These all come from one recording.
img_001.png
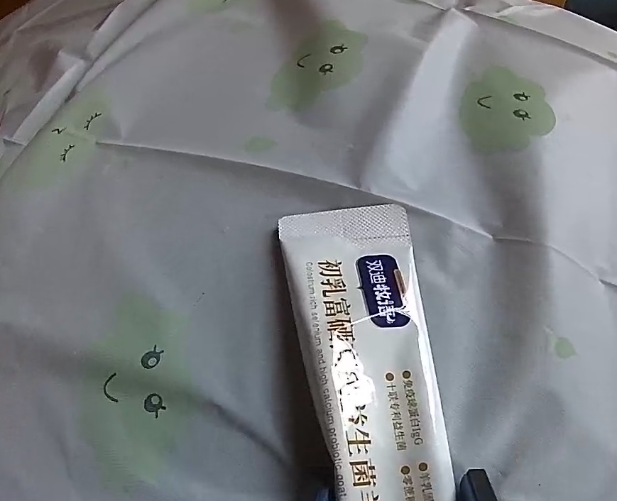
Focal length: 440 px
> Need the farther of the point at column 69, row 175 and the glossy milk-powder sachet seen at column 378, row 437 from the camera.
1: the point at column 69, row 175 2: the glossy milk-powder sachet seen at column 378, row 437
1
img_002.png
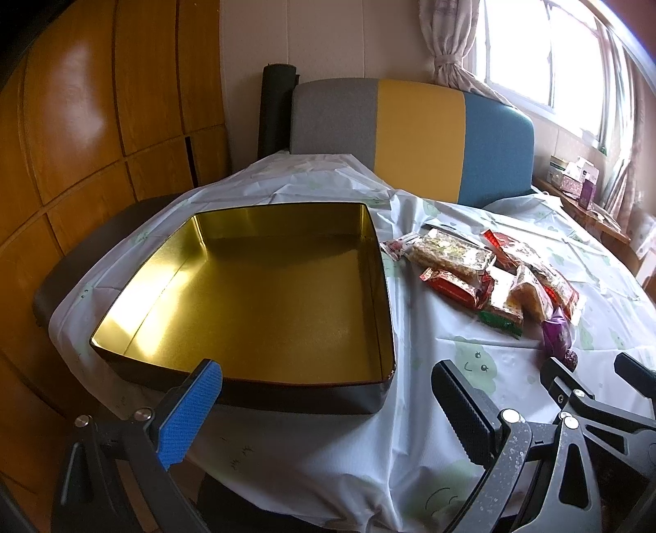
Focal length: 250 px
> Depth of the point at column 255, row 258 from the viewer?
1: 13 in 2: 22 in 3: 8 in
1
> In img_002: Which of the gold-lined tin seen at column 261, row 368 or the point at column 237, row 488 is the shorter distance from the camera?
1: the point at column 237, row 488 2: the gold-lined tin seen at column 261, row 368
1
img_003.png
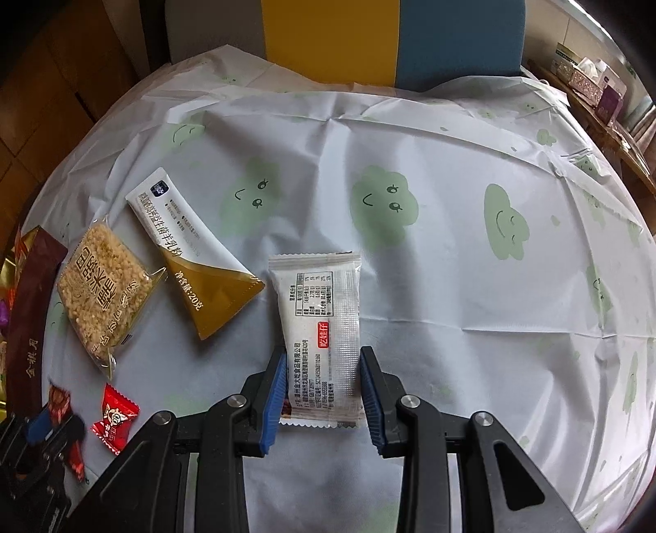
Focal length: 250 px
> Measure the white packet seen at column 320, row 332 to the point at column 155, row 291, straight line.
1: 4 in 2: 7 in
1
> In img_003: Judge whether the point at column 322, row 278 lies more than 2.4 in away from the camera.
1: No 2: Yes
2
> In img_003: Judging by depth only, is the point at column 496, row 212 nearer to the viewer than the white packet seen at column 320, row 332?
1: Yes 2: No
2
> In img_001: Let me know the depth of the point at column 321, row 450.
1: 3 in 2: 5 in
2
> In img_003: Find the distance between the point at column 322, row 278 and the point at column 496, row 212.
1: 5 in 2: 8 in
1
